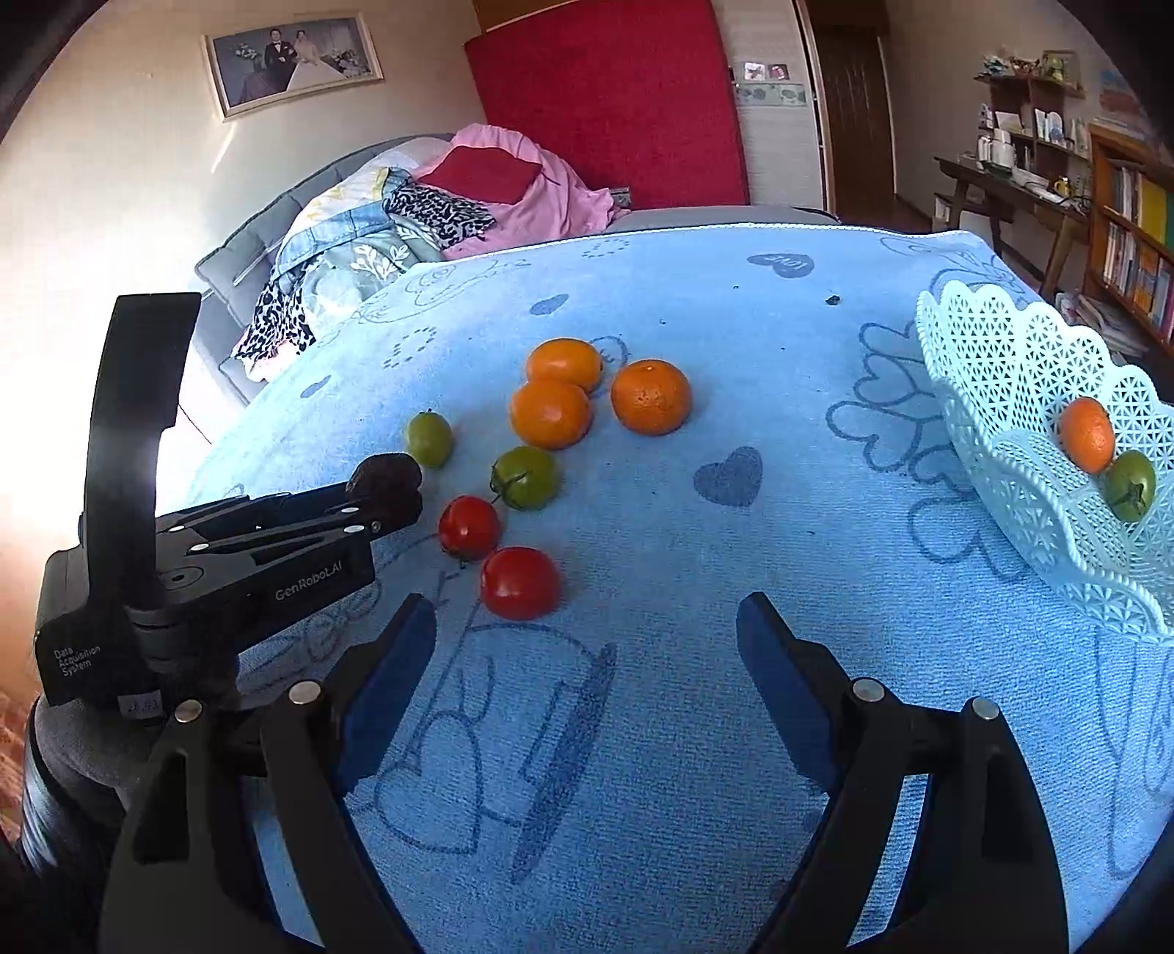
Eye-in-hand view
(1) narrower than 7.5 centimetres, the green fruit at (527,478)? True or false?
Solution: True
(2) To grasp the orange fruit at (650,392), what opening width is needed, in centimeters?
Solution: 3.9 centimetres
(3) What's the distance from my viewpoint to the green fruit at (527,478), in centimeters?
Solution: 19.2 centimetres
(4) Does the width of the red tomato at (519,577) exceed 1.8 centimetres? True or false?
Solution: True
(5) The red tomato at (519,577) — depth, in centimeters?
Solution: 15.6 centimetres
